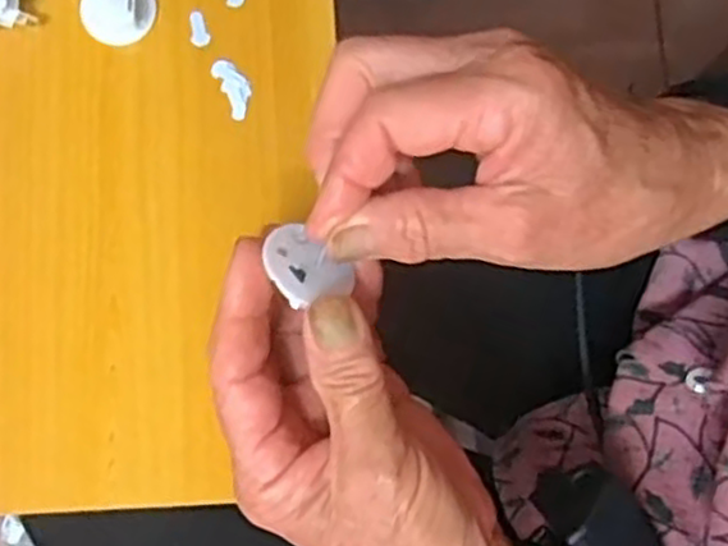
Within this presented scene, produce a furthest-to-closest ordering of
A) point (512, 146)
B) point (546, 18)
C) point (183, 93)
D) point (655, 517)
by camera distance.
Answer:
point (546, 18) > point (183, 93) > point (655, 517) > point (512, 146)

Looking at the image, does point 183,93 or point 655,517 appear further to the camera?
point 183,93

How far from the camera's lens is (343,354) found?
0.284 meters

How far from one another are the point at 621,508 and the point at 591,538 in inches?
0.74

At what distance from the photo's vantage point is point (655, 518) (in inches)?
13.91

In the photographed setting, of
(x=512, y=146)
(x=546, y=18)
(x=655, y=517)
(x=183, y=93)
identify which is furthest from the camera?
(x=546, y=18)

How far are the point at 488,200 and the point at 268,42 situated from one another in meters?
0.170

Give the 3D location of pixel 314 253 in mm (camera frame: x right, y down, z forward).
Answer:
(-17, -6, 295)

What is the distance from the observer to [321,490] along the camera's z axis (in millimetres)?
287

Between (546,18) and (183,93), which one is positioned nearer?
(183,93)

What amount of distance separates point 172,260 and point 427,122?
149mm

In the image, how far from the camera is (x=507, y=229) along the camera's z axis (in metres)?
0.273

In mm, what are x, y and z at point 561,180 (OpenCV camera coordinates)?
(59, -27, 270)

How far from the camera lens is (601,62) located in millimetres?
1012

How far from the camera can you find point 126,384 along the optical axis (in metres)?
0.358

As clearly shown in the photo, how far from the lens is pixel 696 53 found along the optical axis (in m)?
1.051

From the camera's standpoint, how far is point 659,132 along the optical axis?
0.927ft

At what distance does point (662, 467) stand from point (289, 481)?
0.545ft

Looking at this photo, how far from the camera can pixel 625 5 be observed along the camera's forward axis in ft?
3.390

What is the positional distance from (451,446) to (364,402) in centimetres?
5.7

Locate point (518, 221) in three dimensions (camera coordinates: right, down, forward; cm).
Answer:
(4.7, -1.5, 27.1)

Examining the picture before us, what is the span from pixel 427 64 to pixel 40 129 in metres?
0.190

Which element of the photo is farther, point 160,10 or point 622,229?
point 160,10
